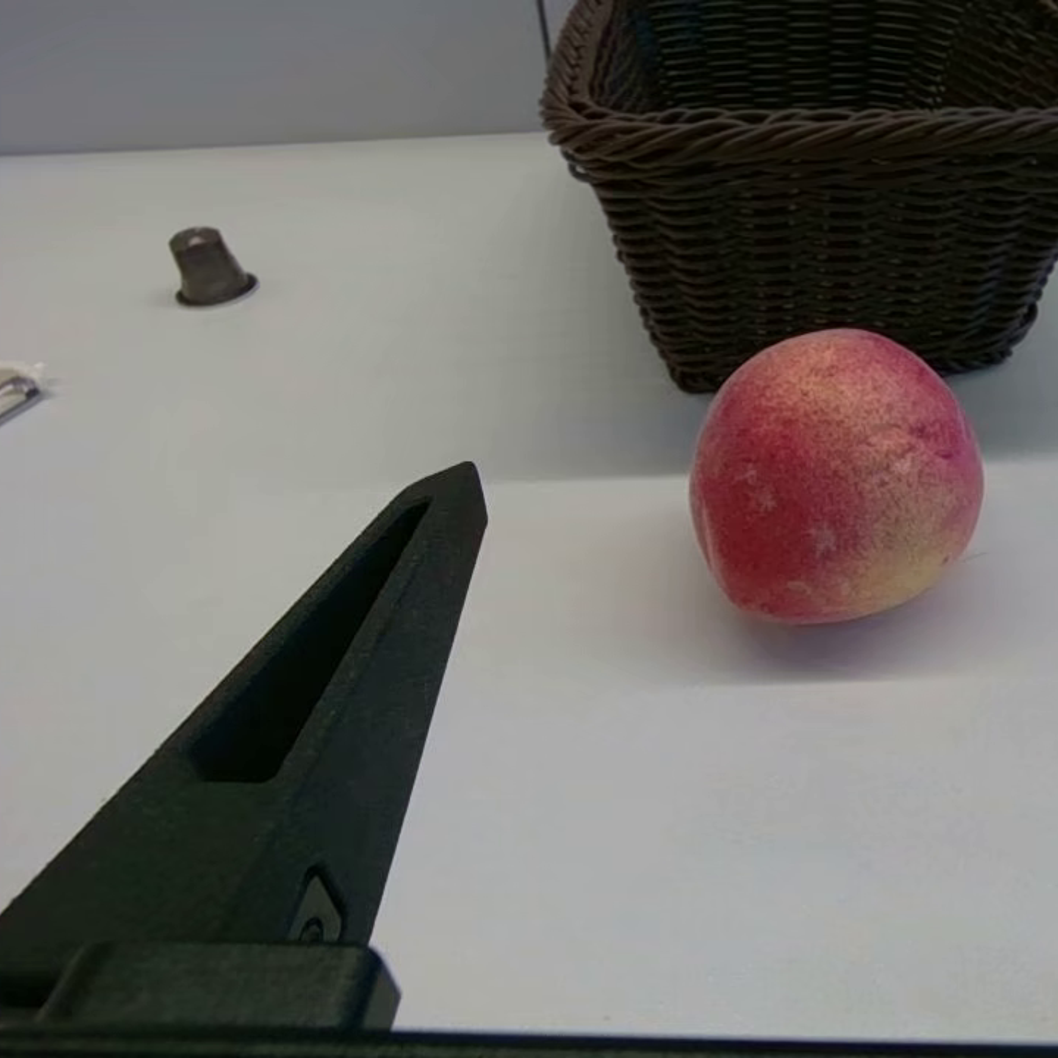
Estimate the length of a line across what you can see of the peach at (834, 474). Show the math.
True size ≈ 8.3 cm
Edge pixels: (693, 515), (971, 436)
Size in the image = √((971 − 693)² + (515 − 436)²) = 289 px
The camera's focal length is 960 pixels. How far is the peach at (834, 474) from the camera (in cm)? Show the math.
Depth = focal length × true size / size in the image = 960 × 8.3 / 289 = 27.6 cm
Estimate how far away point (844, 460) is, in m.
0.25
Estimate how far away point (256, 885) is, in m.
0.07
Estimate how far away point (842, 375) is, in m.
0.26
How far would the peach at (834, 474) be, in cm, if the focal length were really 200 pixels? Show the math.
Depth = focal length × true size / size in the image = 200 × 8.3 / 289 = 5.7 cm
